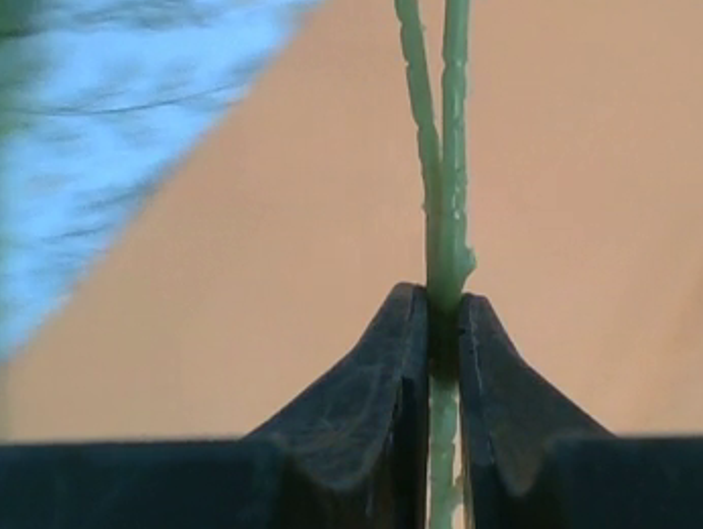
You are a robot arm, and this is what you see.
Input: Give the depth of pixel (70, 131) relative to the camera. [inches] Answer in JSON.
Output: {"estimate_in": 14.4}
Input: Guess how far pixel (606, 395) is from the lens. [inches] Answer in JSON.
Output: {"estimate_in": 17.7}
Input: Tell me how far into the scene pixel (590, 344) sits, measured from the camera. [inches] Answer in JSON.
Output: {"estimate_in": 17.6}
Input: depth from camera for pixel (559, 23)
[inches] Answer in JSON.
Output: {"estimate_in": 17.9}
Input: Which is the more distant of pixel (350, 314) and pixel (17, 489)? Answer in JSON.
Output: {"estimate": "pixel (350, 314)"}
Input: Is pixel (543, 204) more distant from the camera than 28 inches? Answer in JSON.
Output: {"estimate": false}
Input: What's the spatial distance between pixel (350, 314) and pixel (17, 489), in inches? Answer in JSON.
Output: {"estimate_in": 14.5}
